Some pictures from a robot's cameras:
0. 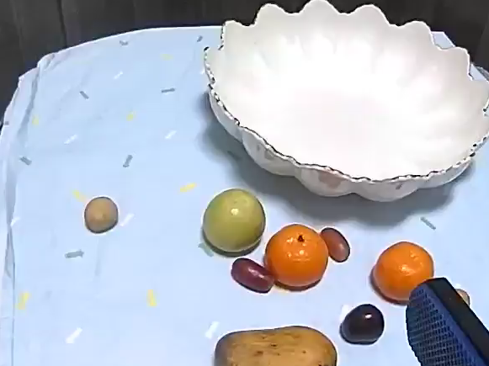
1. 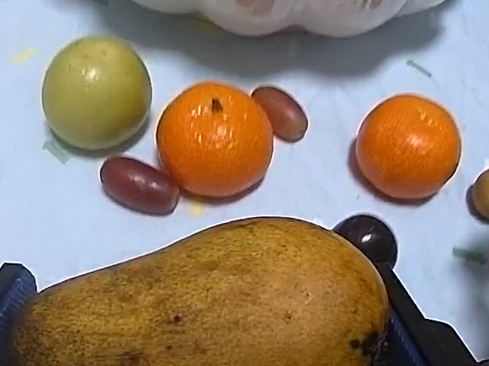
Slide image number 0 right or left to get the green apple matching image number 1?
left
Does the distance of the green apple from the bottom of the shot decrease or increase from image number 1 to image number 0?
decrease
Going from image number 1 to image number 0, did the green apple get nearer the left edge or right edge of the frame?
right edge
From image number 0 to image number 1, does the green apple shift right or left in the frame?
left
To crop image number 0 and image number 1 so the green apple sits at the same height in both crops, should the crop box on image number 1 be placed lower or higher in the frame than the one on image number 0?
higher
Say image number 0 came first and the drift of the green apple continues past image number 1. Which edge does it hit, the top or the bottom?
the top
